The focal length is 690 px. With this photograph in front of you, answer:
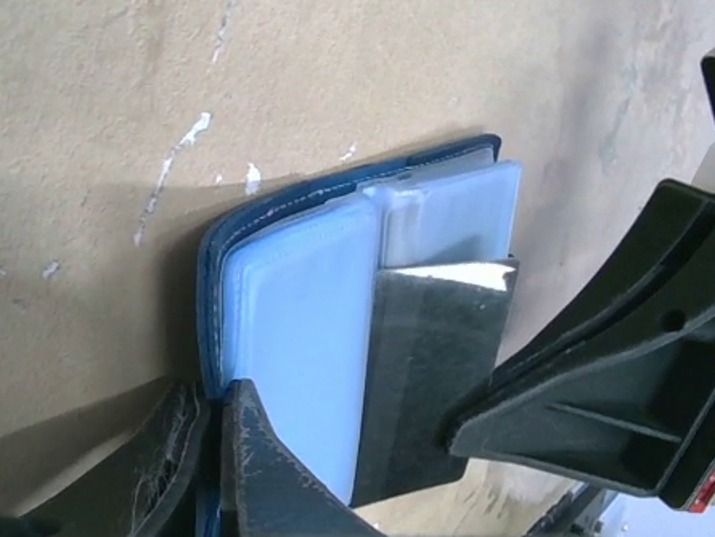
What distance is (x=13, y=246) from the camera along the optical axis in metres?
0.108

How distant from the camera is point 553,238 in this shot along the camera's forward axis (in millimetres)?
341

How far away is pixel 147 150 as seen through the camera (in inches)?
4.99

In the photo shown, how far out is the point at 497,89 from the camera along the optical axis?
0.812ft

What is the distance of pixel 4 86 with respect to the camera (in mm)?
100

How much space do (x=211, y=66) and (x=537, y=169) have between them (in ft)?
0.635

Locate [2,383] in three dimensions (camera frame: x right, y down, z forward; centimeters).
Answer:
(-6.2, 2.0, 11.3)

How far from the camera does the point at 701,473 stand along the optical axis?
24.7cm

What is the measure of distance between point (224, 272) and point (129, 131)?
3.5 cm

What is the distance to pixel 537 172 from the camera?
11.84 inches

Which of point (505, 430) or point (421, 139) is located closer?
point (421, 139)

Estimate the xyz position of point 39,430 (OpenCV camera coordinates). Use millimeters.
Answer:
(-60, 30, 122)

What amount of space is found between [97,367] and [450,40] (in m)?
0.142

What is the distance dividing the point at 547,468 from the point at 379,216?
0.121 metres

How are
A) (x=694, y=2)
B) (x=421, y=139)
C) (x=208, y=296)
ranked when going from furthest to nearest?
(x=694, y=2) → (x=421, y=139) → (x=208, y=296)

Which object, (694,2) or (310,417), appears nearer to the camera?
(310,417)

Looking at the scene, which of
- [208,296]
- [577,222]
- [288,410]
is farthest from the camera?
[577,222]

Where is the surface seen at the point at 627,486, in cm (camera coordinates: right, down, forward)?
(9.2, 7.6, 25.3)

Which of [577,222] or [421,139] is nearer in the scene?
[421,139]

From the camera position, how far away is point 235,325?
14.3 centimetres

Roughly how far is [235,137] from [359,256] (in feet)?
0.167

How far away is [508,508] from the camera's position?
1.371 ft
